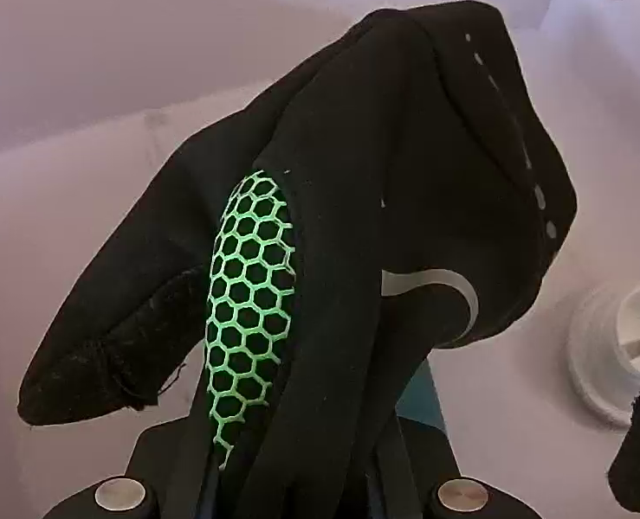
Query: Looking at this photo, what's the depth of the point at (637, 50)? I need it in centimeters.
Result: roughly 26.5 centimeters
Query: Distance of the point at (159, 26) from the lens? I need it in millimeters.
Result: roughly 212 millimeters
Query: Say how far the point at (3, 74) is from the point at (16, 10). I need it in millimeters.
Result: roughly 34 millimeters
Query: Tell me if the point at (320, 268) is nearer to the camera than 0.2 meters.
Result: yes
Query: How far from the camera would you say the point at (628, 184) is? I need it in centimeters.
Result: roughly 29.4 centimeters
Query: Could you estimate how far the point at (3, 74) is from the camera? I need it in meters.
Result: roughly 0.195 meters
